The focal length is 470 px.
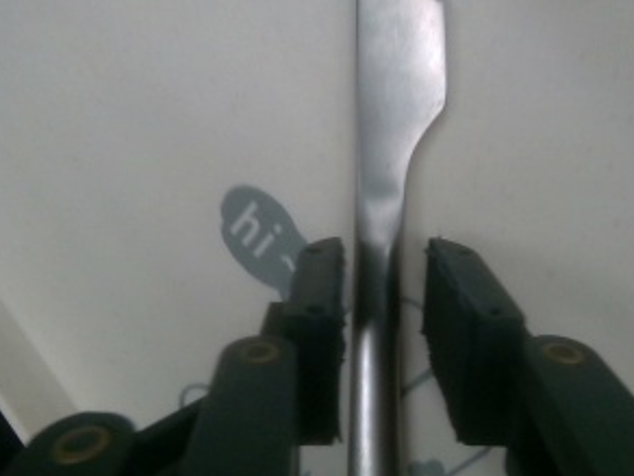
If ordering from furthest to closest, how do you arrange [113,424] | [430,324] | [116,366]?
[116,366] > [430,324] > [113,424]

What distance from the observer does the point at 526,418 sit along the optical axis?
0.067 meters

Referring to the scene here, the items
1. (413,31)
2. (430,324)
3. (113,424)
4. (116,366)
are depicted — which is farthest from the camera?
(116,366)

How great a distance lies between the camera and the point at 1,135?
0.142 metres

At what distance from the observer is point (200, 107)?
0.125 m

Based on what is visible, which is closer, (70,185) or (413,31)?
(413,31)

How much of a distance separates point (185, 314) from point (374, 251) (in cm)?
5.5

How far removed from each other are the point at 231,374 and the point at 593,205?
8.6 cm

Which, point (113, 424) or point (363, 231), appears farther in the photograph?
point (363, 231)

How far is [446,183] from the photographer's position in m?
0.110

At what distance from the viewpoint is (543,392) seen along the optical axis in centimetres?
6.1

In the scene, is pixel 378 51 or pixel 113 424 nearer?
pixel 113 424

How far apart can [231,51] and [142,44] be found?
26 mm

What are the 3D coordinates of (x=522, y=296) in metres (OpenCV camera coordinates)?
(0.048, 0.014, 0.106)

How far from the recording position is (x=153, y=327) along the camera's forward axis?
0.433 ft

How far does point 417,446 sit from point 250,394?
67 mm

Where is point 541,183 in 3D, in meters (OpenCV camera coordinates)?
(0.051, -0.012, 0.105)

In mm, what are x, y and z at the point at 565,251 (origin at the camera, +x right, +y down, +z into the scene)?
(56, 3, 104)

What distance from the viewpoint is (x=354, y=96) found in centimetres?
11.5

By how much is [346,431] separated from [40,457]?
6.0cm

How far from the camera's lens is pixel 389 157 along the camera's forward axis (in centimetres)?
11.3

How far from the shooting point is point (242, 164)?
12.3cm
